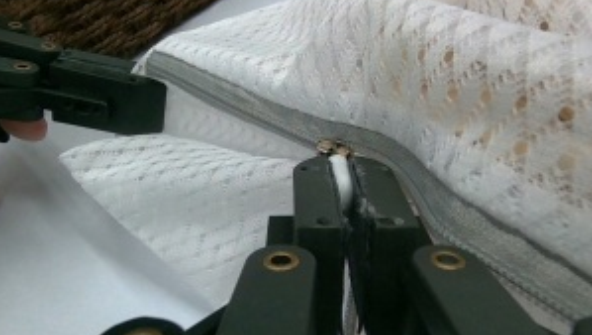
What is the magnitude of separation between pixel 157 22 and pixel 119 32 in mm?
26

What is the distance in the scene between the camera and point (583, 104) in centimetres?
8.2

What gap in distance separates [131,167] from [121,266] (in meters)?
0.048

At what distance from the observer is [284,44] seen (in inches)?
5.98

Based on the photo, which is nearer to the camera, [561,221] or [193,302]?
[561,221]

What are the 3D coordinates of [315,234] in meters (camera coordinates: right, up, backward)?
(0.004, -0.012, -0.078)

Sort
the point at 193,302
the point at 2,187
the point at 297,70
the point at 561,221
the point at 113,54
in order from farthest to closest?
the point at 113,54
the point at 2,187
the point at 193,302
the point at 297,70
the point at 561,221

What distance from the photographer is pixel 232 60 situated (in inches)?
5.74

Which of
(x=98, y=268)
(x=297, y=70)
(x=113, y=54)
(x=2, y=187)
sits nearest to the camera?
(x=297, y=70)

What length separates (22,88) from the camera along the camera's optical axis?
6.17 inches

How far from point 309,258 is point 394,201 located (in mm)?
24

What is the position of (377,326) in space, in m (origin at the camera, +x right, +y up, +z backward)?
(0.015, -0.030, -0.080)

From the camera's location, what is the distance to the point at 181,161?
0.155 metres

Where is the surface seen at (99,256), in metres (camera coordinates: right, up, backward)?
(-0.083, -0.038, -0.185)

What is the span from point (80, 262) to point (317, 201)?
14.2 centimetres

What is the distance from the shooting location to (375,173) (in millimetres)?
98

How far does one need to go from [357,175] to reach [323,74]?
0.145ft

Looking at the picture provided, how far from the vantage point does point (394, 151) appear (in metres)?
0.113

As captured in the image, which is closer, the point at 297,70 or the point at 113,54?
the point at 297,70

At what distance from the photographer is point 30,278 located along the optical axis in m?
0.186

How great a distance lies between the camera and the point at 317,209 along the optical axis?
3.30 inches

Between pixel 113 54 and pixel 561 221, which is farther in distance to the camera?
pixel 113 54
